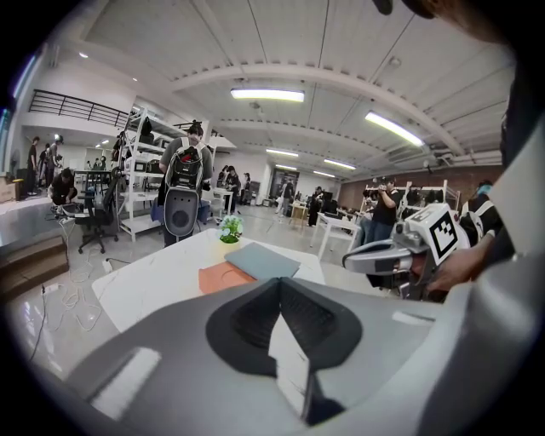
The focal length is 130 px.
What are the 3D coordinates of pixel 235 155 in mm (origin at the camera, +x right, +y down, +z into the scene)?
(-1697, -2676, 5132)

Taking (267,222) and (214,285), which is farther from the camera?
(267,222)

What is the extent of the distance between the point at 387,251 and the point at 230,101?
367.7cm

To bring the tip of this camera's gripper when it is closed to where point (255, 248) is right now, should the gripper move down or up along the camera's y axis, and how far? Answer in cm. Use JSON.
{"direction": "down", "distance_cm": 6.8}

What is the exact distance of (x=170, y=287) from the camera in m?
0.292

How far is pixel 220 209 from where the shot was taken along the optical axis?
298.4 centimetres

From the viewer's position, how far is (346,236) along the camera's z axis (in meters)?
2.065

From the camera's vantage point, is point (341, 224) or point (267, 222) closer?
point (341, 224)

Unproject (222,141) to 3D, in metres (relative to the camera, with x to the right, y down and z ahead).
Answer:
(-2.265, -3.287, 4.912)

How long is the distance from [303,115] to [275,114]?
27.50 inches

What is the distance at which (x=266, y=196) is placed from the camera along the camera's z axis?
551.3 centimetres

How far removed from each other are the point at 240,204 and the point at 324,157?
159.01 inches

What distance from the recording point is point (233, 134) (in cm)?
416.6

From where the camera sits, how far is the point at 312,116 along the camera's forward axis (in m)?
2.415

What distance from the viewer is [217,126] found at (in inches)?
130.19

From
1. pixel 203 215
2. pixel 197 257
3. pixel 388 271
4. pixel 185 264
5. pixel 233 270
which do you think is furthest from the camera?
pixel 203 215

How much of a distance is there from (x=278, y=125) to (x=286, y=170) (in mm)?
2160

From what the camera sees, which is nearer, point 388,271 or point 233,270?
point 388,271

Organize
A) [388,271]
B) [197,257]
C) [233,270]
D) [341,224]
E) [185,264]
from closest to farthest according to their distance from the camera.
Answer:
[388,271] < [233,270] < [185,264] < [197,257] < [341,224]

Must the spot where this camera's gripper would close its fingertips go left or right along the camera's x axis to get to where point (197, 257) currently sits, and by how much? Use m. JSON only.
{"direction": "left", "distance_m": 0.330}

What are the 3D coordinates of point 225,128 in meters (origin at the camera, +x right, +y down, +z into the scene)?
(-1.608, -2.900, 3.543)

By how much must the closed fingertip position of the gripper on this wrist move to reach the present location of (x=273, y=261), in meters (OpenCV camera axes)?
(-0.011, 0.098, 0.313)

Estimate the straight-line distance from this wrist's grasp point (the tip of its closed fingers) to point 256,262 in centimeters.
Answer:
30.8

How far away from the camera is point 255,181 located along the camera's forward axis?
5.231 meters

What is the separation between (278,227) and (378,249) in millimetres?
3542

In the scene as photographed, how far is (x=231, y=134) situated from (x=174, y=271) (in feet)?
16.428

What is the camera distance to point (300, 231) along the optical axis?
384.4 cm
